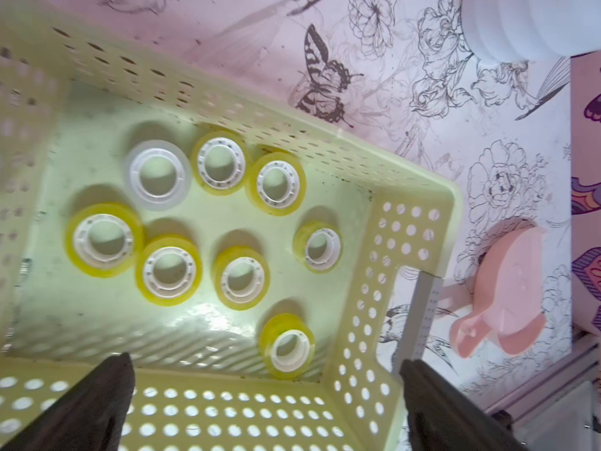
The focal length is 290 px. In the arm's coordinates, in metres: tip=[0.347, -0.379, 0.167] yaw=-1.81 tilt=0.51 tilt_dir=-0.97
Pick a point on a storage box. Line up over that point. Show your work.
Storage box: pixel (180, 409)
Going straight down, the gripper lands at: (205, 260)
Offset right in the picture ≈ -0.023 m
Offset up in the picture ≈ -0.101 m
Picture right, in the arm's axes = (cos(yaw), sin(yaw)) = (cos(-1.81), sin(-1.81)) = (-0.237, -0.972)
Picture up, in the arm's axes = (-sin(yaw), cos(yaw)) = (0.972, -0.237)
Move = offset right × picture right + offset up × picture up = -0.023 × (-0.237, -0.972) + (-0.101) × (0.972, -0.237) = (-0.093, 0.046) m
Goal = tip + move = (0.347, -0.379) + (-0.093, 0.046) = (0.254, -0.333) m
Distance to move = √((-0.093)² + 0.046²) = 0.104 m
Already lined up (within 0.02 m)? 0.104 ≥ 0.02, so no
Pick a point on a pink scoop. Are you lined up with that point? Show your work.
Pink scoop: pixel (506, 287)
Going straight down, the gripper lands at: (205, 260)
Offset right in the picture ≈ 0.358 m
Offset up in the picture ≈ -0.063 m
Picture right, in the arm's axes = (cos(yaw), sin(yaw)) = (cos(-1.81), sin(-1.81)) = (-0.237, -0.972)
Picture up, in the arm's axes = (-sin(yaw), cos(yaw)) = (0.972, -0.237)
Move = offset right × picture right + offset up × picture up = 0.358 × (-0.237, -0.972) + (-0.063) × (0.972, -0.237) = (-0.146, -0.333) m
Goal = tip + move = (0.347, -0.379) + (-0.146, -0.333) = (0.201, -0.712) m
Distance to move = √((-0.146)² + (-0.333)²) = 0.364 m
Lined up (within 0.02 m)? 0.364 ≥ 0.02, so no
